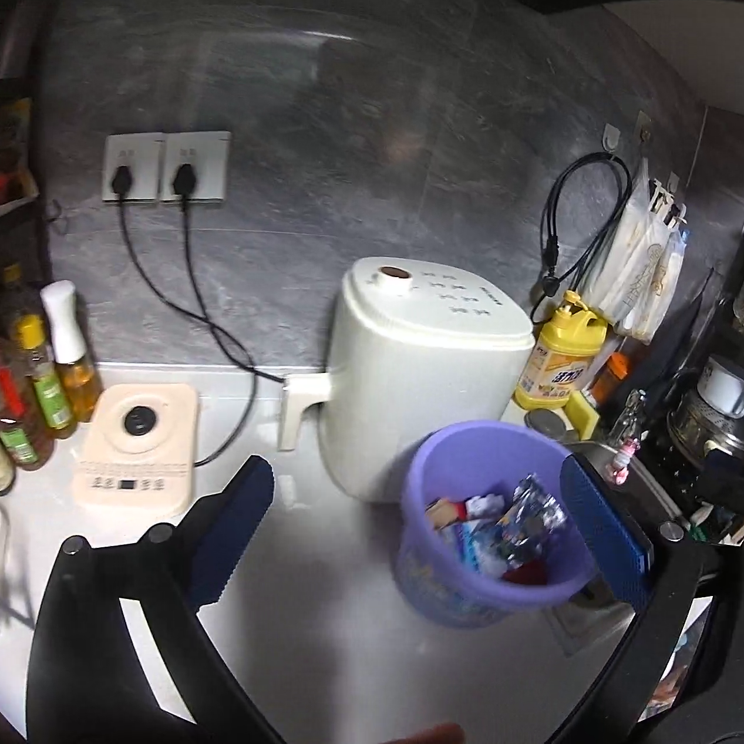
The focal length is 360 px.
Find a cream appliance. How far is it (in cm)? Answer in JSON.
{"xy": [430, 344], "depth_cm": 30.7}
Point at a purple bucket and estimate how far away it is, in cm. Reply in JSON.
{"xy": [468, 458], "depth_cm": 36.3}
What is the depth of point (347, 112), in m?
0.358
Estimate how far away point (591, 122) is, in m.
0.442
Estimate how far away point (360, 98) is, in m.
0.352
